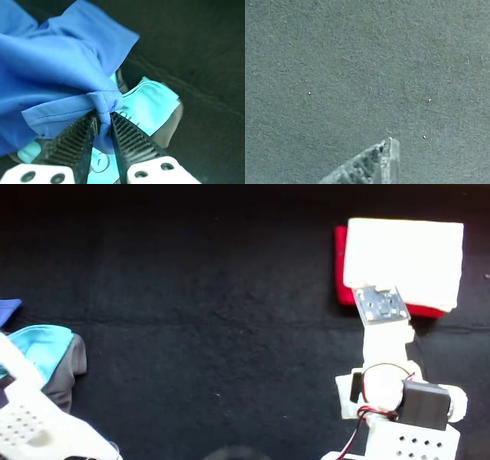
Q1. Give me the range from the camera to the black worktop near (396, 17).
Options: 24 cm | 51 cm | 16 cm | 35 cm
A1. 24 cm

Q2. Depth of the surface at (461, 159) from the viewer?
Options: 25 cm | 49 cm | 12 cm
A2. 25 cm

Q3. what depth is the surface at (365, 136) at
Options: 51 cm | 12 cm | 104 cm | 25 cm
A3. 25 cm

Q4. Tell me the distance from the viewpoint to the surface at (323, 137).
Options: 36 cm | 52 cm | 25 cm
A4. 25 cm

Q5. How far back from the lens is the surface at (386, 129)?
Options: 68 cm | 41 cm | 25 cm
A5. 25 cm

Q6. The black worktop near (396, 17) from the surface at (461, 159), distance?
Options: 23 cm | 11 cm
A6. 11 cm

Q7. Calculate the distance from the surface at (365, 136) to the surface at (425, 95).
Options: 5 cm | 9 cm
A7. 5 cm

